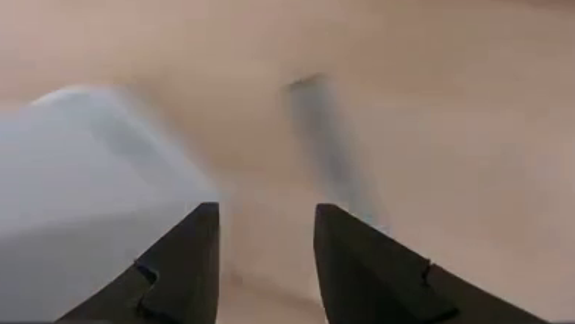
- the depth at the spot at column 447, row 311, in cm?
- 6.5 cm.
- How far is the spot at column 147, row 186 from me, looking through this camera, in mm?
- 205 mm.
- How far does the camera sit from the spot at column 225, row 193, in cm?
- 19.5 cm.
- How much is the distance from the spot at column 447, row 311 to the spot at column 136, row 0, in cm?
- 16.2 cm.
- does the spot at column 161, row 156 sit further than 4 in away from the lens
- Yes.
